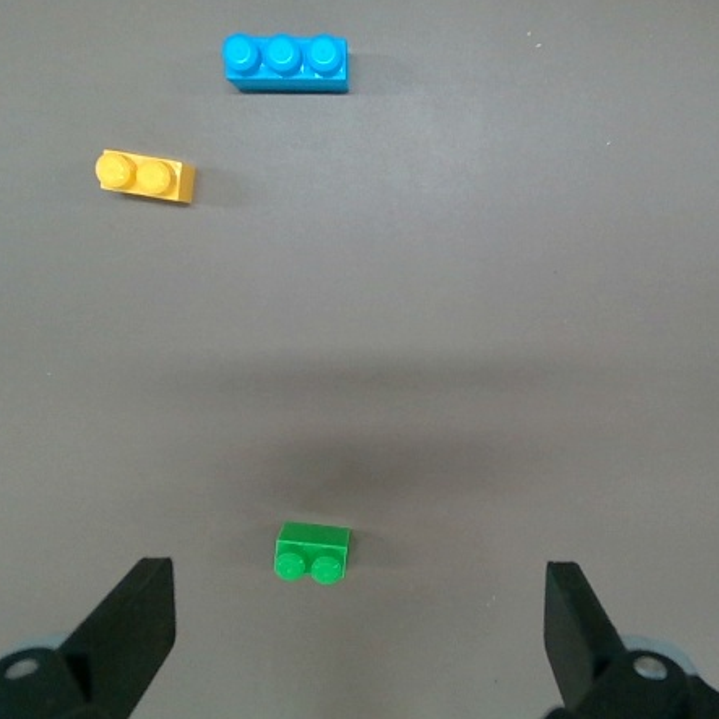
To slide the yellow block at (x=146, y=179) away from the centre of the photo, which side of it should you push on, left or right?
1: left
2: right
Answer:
2
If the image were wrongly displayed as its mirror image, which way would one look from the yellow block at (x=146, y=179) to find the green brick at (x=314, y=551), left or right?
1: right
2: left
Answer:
2
